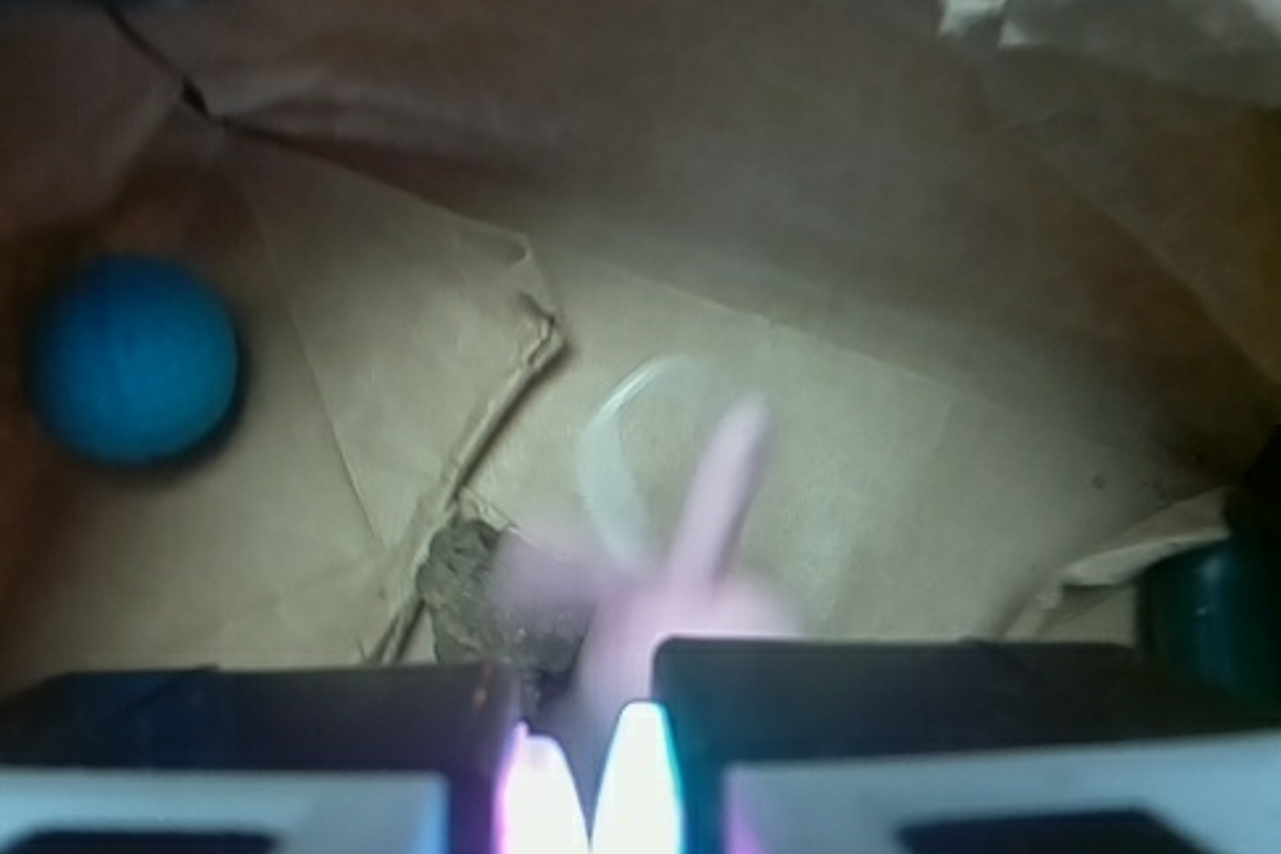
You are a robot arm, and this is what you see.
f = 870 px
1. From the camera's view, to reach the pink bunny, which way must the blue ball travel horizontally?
right
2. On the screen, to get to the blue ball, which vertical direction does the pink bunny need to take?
up
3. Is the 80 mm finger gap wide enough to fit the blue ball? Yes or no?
yes
